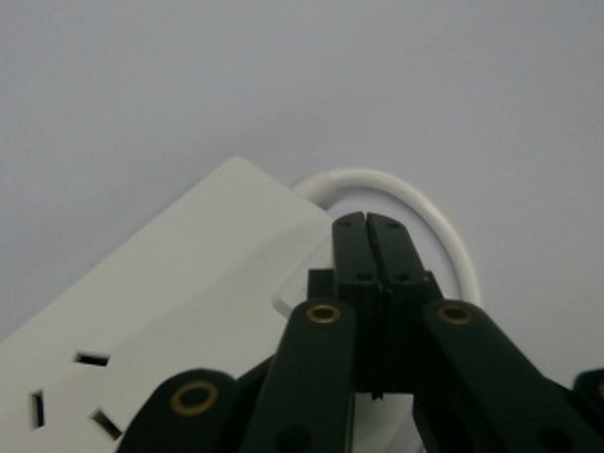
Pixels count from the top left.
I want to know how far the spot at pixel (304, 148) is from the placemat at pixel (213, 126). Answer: I'd need a view that shows the placemat, and this one doesn't.
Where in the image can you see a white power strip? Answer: (178, 284)
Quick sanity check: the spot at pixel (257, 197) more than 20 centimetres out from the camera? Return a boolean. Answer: False
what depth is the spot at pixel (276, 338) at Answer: Looks like 10 centimetres.
